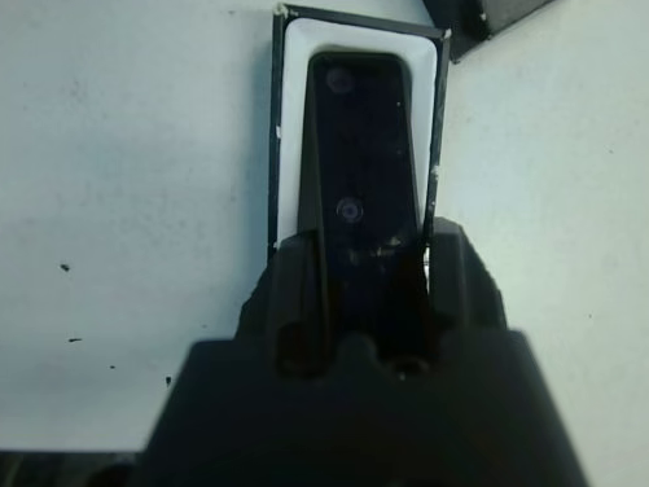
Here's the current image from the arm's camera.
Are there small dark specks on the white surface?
Yes, a few on the left.
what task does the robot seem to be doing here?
It seems to be putting a glossy black object into a box or taking it out.
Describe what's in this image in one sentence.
A dark gripper reaches over a white surface, with its jaws around a glossy black bar-shaped object in a black-edged box with a white interior.
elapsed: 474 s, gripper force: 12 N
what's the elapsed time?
The elapsed time is 474 s.
Which object lies further away from the lens, the spot at (198, 214) or the shallow black white-lined box seen at (288, 123)?
the spot at (198, 214)
